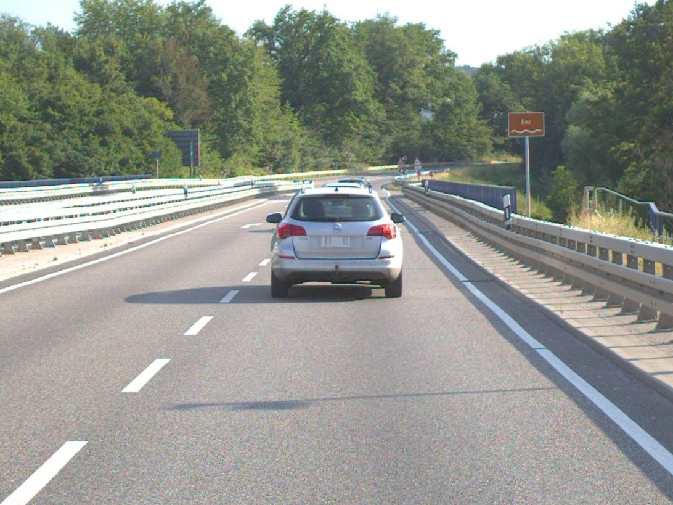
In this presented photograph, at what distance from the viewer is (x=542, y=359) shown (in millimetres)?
19594

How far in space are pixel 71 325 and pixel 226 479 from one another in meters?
12.9

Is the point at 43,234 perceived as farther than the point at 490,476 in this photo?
Yes

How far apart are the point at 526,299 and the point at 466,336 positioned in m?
7.15

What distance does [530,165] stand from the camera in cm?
5303

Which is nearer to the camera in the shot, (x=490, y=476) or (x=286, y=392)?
(x=490, y=476)

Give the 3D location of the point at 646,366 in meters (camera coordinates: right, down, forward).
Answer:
(2.62, 0.96, 17.87)

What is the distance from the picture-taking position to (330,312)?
26823 mm

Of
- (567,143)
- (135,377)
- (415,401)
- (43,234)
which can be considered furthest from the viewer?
(567,143)

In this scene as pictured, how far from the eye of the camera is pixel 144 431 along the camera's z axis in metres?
13.9

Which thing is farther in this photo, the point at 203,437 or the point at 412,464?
the point at 203,437

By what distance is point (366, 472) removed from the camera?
12033 mm

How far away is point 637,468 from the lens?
39.7 ft

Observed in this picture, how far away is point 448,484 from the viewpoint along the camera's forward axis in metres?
11.4

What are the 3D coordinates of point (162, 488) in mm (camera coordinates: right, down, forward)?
(-936, 1261, 11408)

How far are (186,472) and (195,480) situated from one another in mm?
375

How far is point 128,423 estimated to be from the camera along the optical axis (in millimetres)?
14460

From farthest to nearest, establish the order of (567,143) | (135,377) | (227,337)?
(567,143)
(227,337)
(135,377)

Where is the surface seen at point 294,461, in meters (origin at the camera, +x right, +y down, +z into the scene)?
(-0.24, 1.22, 12.45)

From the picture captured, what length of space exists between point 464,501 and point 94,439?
3507 mm

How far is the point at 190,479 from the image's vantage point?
1174 centimetres

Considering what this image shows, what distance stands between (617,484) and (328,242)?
15.6 m

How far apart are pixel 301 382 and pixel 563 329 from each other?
21.7 ft
